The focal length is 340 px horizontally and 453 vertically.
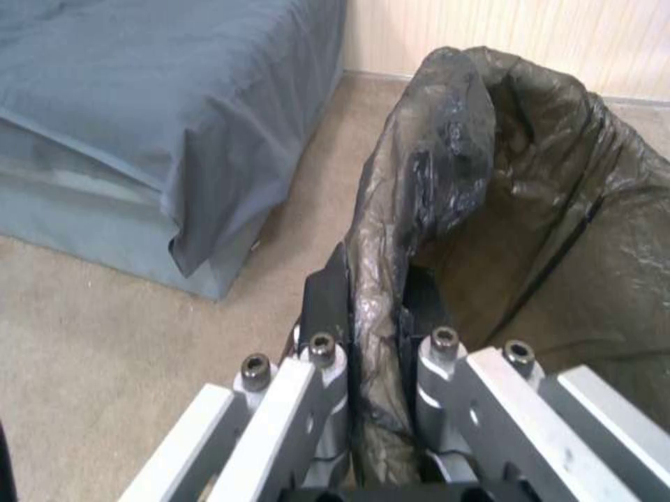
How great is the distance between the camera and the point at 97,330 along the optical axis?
1.904 feet

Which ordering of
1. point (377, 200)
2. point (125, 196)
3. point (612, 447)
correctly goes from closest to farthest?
point (612, 447)
point (377, 200)
point (125, 196)

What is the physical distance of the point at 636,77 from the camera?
91.1 centimetres

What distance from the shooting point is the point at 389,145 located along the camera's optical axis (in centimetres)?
12.7

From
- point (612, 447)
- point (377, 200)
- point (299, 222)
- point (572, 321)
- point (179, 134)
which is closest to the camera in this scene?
point (612, 447)

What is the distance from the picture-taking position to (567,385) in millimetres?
80

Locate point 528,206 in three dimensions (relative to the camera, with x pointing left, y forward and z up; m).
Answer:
(-0.112, 0.196, 0.022)

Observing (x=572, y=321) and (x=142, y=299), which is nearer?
(x=572, y=321)

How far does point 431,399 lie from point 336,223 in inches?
25.26

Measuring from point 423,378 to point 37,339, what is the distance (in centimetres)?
71.3

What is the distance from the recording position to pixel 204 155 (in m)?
0.435

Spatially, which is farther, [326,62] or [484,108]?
[326,62]

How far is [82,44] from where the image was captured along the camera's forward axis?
0.521m

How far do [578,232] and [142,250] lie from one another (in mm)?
611

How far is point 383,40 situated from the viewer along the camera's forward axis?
1.059 metres

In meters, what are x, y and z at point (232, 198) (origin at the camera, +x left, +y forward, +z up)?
(0.149, 0.497, 0.064)

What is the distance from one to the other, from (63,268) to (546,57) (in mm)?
1246

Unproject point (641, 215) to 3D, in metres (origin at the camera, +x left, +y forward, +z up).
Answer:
(-0.160, 0.177, 0.016)

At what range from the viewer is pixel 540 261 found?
206 millimetres

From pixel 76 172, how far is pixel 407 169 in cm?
53.4

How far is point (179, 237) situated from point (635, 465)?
1.521 feet

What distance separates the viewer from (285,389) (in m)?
0.084

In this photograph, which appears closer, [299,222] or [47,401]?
[47,401]
